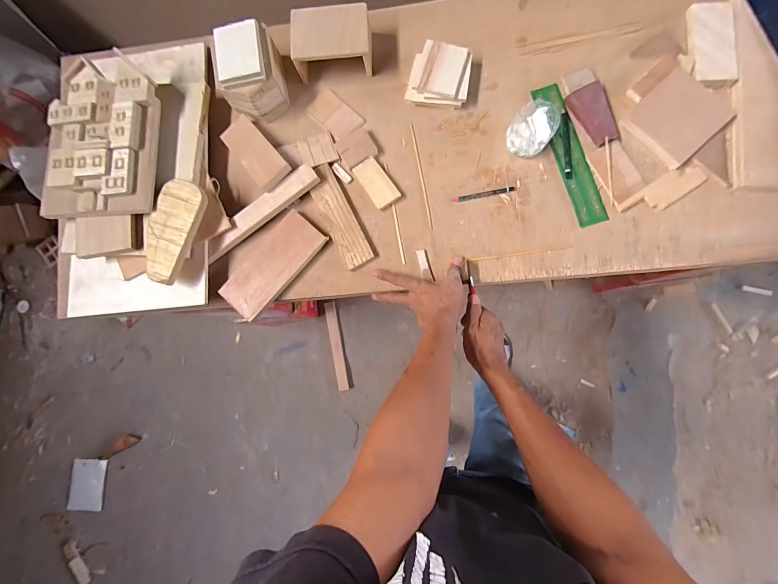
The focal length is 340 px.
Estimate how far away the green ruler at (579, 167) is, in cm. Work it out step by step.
Edges: (544, 86), (595, 224)
Real size: about 24.7 cm
Size in the image = sqrt((595 - 544)^2 + (224 - 86)^2) = 147 px
Depth = focal length * real size / size in the image = 340 * 24.7 / 147 = 57.1 cm
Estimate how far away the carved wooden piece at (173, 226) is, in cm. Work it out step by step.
Edges: (188, 181), (152, 281)
Real size: about 17.6 cm
Size in the image = sqrt((188 - 152)^2 + (281 - 181)^2) = 106 px
Depth = focal length * real size / size in the image = 340 * 17.6 / 106 = 56.5 cm
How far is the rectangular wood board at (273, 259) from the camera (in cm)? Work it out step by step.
Edges: (310, 223), (233, 308)
Real size: about 19.6 cm
Size in the image = sqrt((310 - 233)^2 + (308 - 223)^2) = 115 px
Depth = focal length * real size / size in the image = 340 * 19.6 / 115 = 57.9 cm
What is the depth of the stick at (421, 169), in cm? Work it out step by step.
Edges: (411, 122), (432, 230)
Real size: about 19.2 cm
Size in the image = sqrt((432 - 411)^2 + (230 - 122)^2) = 110 px
Depth = focal length * real size / size in the image = 340 * 19.2 / 110 = 59.3 cm
